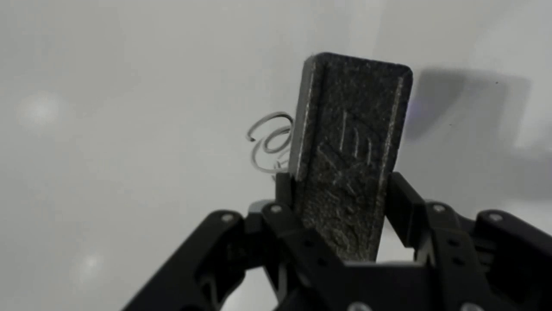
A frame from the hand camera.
<question>How far off is point (12, 96) from whoever took this picture? Reply in plain English.</question>
<answer>It's 30.4 centimeters away.</answer>
<question>How far off is point (290, 43) from whoever took this picture? Reply in plain English.</question>
<answer>It's 27.3 centimeters away.</answer>
<question>How far off is point (537, 118) from whoever took this picture? Reply in plain English.</question>
<answer>It's 27.2 centimeters away.</answer>
<question>How far off is point (245, 89) from whoever took this picture? Reply in plain English.</question>
<answer>It's 28.5 centimeters away.</answer>
<question>How far off is point (330, 231) from whoever took this picture? Reply in plain English.</question>
<answer>It's 15.3 centimeters away.</answer>
<question>How far off is point (159, 252) from whoever took this picture? Reply in plain English.</question>
<answer>It's 32.7 centimeters away.</answer>
<question>What depth does the camera see point (193, 245) at? Reply in plain English.</question>
<answer>It's roughly 10.1 centimeters from the lens.</answer>
